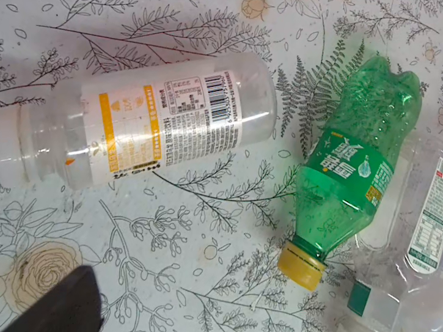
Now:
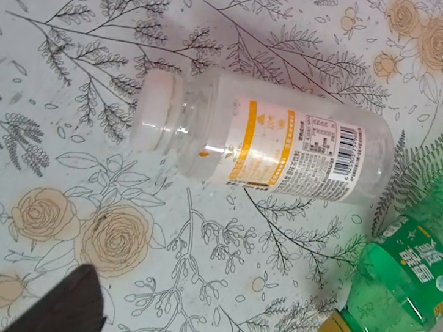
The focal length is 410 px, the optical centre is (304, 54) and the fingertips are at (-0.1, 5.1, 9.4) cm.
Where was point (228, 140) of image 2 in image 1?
[88, 139]
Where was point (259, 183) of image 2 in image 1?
[146, 163]
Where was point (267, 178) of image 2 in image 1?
[149, 155]
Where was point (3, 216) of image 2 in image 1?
out of view
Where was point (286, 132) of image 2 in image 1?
[147, 106]
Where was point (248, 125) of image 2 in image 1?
[104, 116]
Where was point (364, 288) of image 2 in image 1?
[317, 209]
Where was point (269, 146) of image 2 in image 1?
[134, 125]
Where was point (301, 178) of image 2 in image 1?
[184, 140]
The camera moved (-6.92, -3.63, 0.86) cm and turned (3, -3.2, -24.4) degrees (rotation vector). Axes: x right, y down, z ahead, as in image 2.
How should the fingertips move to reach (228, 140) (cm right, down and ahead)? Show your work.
Match in image 1: (88, 139)
Lens distortion: small
With the camera's turn undone = (88, 139) rotated by (-3, 3.2, 24.4) degrees = (95, 68)
Shift in x = 95 - 228 = -133 px
Pixels from centre = 95 - 304 = -209 px
Depth = (focal length * move right - pixels from centre * move ahead) / shift = (410 * (-6.92) - (-209) * 0.86) / (-133) = (-2837.2 - (-179.74)) / (-133) = -2657.46 / (-133) = 20.0 cm
Right of the camera ~ -3.7 cm
Down from the camera ~ 3.9 cm
From the fingertips = (right, down, depth) - fingertips = (-3.7, 3.9, 20.0) - (-0.1, 5.1, 9.4) = (-3.6, -1.2, 10.6) cm
Between the fingers? no
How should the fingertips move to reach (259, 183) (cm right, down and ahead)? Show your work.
Match in image 1: (146, 163)
Lens distortion: small
With the camera's turn undone = (146, 163) rotated by (-3, 3.2, 24.4) degrees = (135, 113)
Shift in x = 135 - 259 = -124 px
Pixels from centre = 135 - 304 = -169 px
Depth = (focal length * move right - pixels from centre * move ahead) / shift = (410 * (-6.92) - (-169) * 0.86) / (-124) = (-2837.2 - (-145.34)) / (-124) = -2691.86 / (-124) = 21.7 cm
Right of the camera ~ -2.4 cm
Down from the camera ~ 6.4 cm
From the fingertips = (right, down, depth) - fingertips = (-2.4, 6.4, 21.7) - (-0.1, 5.1, 9.4) = (-2.3, 1.3, 12.3) cm
Between the fingers? no
